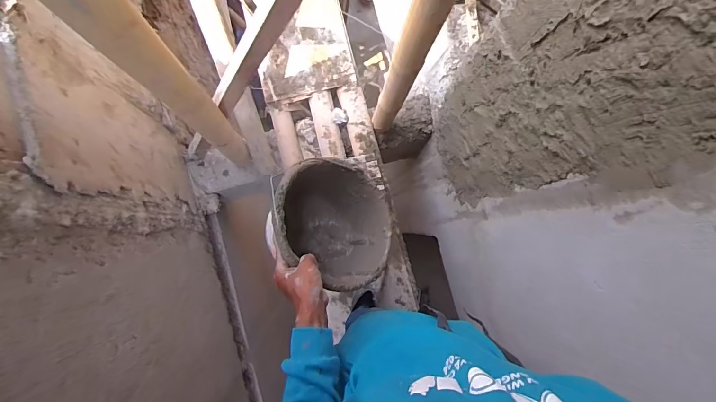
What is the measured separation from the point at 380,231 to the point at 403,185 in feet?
4.502

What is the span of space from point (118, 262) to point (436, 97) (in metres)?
1.173

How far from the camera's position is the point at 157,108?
1.230 meters

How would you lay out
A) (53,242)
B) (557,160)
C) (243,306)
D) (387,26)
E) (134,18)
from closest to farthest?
(134,18), (53,242), (557,160), (243,306), (387,26)

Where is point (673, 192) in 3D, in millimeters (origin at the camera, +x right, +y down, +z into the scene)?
(498, -13, 579)

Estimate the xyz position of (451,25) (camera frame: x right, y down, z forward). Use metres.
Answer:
(0.314, -0.594, 1.239)

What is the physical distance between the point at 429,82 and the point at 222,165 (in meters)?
0.863

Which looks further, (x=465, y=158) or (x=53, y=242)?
(x=465, y=158)

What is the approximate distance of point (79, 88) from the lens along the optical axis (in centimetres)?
82.3

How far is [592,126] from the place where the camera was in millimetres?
691

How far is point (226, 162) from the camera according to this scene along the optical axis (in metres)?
1.376

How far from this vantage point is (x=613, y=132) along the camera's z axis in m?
0.653

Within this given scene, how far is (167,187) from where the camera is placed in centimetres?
114.8

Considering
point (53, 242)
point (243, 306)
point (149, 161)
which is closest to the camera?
point (53, 242)

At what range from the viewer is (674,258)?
24.36 inches

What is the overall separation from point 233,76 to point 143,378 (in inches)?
27.76

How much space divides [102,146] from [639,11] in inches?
41.44

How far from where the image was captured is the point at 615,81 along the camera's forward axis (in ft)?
2.038

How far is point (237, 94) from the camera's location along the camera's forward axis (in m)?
0.977

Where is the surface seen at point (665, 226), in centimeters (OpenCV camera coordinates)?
(51.3, 4.3, 61.3)

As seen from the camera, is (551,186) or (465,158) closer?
(551,186)

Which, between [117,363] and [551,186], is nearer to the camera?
[117,363]
